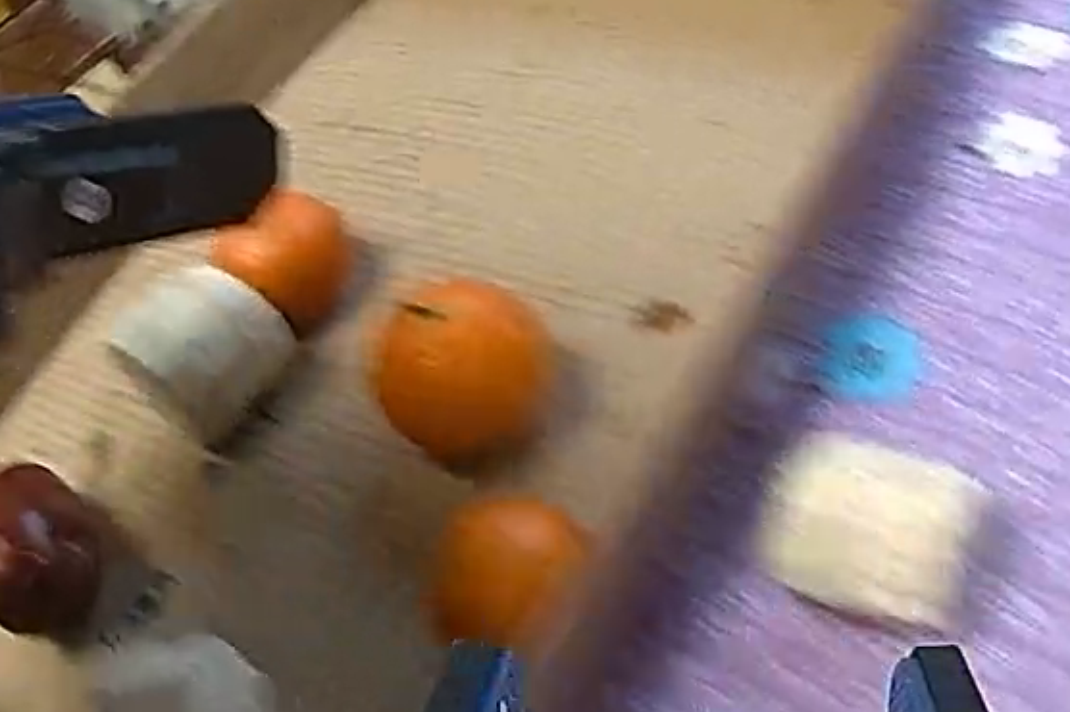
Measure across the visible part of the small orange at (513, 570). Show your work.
True size ≈ 2.4 cm
Endpoints: (436, 563), (576, 577)
Size in pixels = √((576 - 436)² + (577 - 563)²) = 141 px
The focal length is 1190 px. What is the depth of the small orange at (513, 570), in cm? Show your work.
Distance from the camera = focal length × true size / size in pixels = 1190 × 2.4 / 141 = 20.3 cm
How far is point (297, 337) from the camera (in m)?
0.271
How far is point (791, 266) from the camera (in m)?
0.232
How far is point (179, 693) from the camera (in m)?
0.182
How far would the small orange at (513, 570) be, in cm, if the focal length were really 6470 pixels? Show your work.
Distance from the camera = focal length × true size / size in pixels = 6470 × 2.4 / 141 = 110.1 cm
